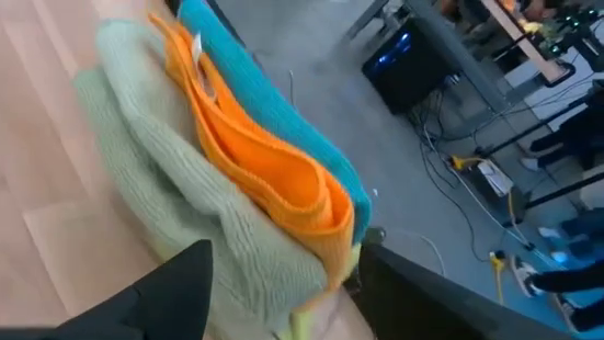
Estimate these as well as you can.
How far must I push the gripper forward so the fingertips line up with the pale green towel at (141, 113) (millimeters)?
The axial distance from the jaws to the pale green towel at (141, 113) is 72 mm.
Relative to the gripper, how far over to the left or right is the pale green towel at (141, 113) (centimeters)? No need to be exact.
For the fingers to line up with the pale green towel at (141, 113), the hand should shift 6 cm left.
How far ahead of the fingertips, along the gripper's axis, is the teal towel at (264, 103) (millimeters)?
The axial distance from the jaws to the teal towel at (264, 103) is 77 mm.
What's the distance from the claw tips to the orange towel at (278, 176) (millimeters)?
Measured at the fingertips, my distance to the orange towel at (278, 176) is 48 mm.
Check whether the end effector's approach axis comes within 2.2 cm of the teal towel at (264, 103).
Nope
